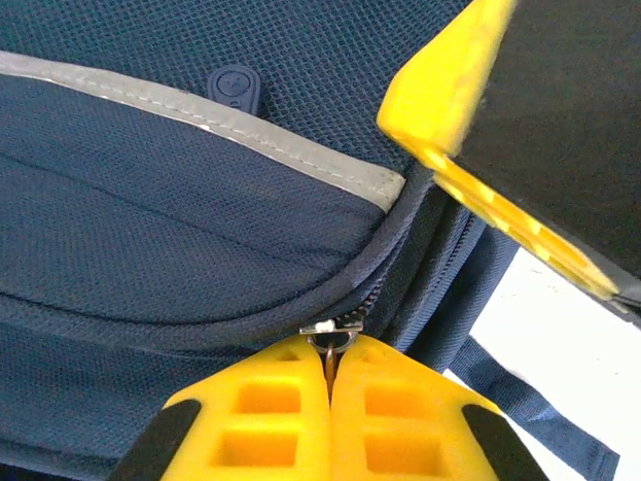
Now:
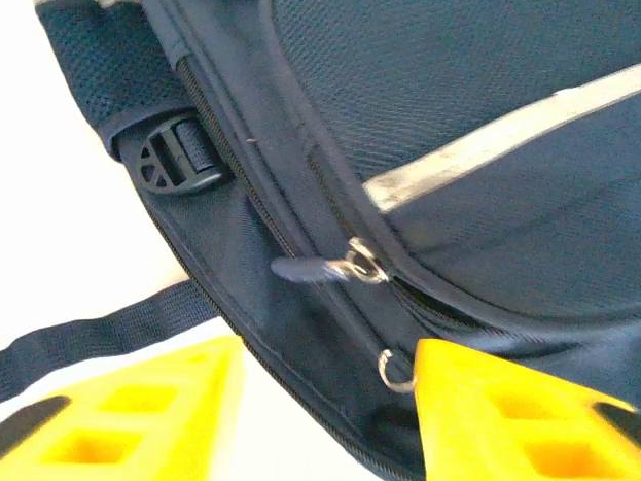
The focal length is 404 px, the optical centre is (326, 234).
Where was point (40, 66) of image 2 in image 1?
out of view
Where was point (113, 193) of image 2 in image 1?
out of view
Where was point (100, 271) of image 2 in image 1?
out of view
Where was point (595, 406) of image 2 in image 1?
on the gripper
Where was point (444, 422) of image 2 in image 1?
on the gripper
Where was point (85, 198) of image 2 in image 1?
out of view
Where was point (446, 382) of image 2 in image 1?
on the gripper
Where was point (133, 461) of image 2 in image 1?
on the gripper
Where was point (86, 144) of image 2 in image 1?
out of view
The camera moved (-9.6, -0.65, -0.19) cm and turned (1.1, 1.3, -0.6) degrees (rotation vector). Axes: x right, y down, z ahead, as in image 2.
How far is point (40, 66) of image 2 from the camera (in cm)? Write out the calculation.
In image 1: out of view, so can't triangulate
Depth ≈ 21.8 cm
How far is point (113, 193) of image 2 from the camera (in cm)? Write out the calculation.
In image 1: out of view, so can't triangulate
Depth ≈ 21.2 cm
